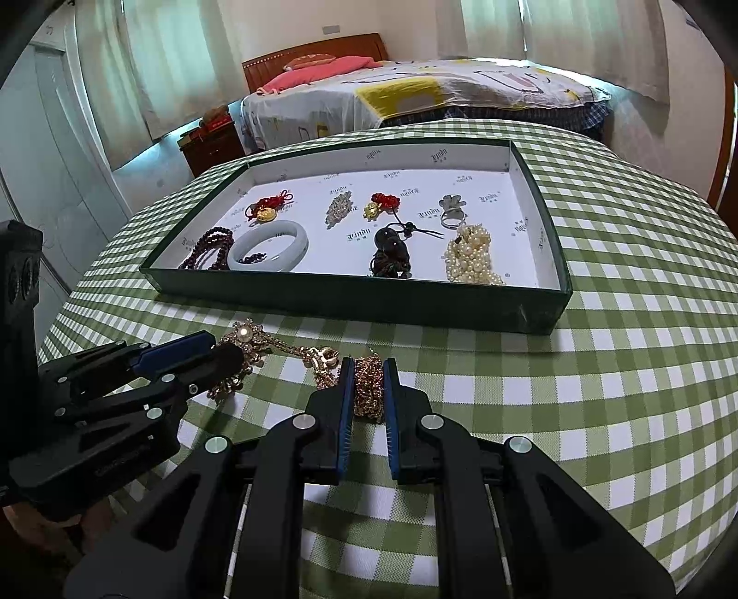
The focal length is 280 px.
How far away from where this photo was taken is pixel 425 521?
8.8 cm

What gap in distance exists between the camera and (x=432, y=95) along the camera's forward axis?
0.539 metres

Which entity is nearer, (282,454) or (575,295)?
(282,454)

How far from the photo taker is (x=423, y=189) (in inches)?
9.95

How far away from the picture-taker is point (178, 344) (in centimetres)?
14.4

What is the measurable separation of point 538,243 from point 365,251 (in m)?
0.121

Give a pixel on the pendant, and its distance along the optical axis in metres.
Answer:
(245, 337), 0.155 metres

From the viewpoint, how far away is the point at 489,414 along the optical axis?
4.49 inches

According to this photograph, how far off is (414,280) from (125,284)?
37.3 cm

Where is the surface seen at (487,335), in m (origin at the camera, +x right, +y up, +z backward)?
(0.063, -0.020, -0.142)

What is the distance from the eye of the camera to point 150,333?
0.195m

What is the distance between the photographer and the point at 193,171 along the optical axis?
68.12 inches

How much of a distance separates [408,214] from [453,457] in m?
0.198

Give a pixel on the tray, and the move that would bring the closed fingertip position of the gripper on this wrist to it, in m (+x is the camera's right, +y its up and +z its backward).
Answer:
[360,300], offset (-0.006, 0.035, -0.020)

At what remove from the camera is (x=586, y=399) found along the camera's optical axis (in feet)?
0.339

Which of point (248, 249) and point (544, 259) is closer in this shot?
point (544, 259)

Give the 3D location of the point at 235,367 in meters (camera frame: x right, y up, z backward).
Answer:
(-0.074, -0.039, -0.143)

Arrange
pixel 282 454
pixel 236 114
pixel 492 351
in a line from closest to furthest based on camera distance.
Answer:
pixel 282 454 → pixel 492 351 → pixel 236 114

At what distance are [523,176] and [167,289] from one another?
33.2 cm
